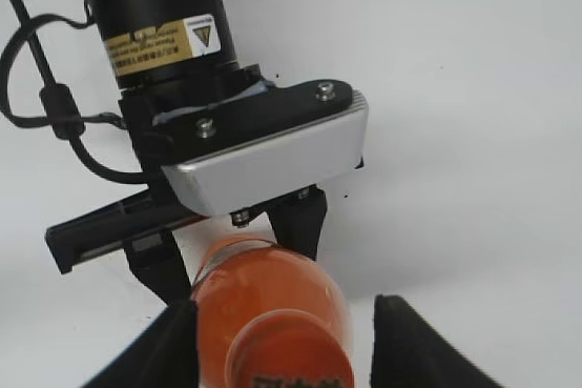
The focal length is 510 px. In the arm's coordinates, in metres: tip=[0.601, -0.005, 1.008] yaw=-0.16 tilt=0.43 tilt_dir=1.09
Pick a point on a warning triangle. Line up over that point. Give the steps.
Warning triangle: at (203, 36)
Where the gripper would land: (289, 338)
Offset right in the picture ≈ -0.019 m
Offset up in the picture ≈ 0.104 m
Picture right, in the arm's axes = (cos(yaw), sin(yaw)) = (cos(-0.16), sin(-0.16)) = (0.987, -0.159)
Picture up, in the arm's axes = (-sin(yaw), cos(yaw)) = (0.159, 0.987)
Move = offset right × picture right + offset up × picture up = -0.019 × (0.987, -0.159) + 0.104 × (0.159, 0.987) = (-0.002, 0.106) m
Target = tip + move = (0.601, -0.005) + (-0.002, 0.106) = (0.599, 0.101) m
Distance to move = √((-0.002)² + 0.106²) = 0.106 m
Lined up already (within 0.02 m)? 0.106 ≥ 0.02, so no
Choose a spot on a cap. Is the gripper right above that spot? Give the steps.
Cap: at (290, 384)
Where the gripper would land: (289, 338)
Offset right in the picture ≈ -0.001 m
Offset up in the picture ≈ -0.009 m
Picture right, in the arm's axes = (cos(yaw), sin(yaw)) = (cos(-0.16), sin(-0.16)) = (0.987, -0.159)
Picture up, in the arm's axes = (-sin(yaw), cos(yaw)) = (0.159, 0.987)
Move = offset right × picture right + offset up × picture up = -0.001 × (0.987, -0.159) + (-0.009) × (0.159, 0.987) = (-0.002, -0.009) m
Target = tip + move = (0.601, -0.005) + (-0.002, -0.009) = (0.599, -0.014) m
Distance to move = √((-0.002)² + (-0.009)²) = 0.009 m
Lined up (within 0.02 m)? 0.009 < 0.02, so yes
